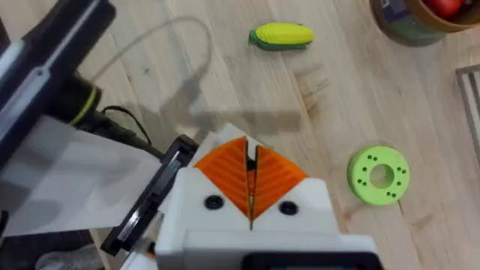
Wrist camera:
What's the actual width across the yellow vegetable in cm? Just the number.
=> 3.6
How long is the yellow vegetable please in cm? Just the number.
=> 9.0
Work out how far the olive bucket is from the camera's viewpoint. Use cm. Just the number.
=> 35.2
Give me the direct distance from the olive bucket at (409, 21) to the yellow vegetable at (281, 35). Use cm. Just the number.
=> 16.3
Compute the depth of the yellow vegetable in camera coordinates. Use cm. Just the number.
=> 37.1
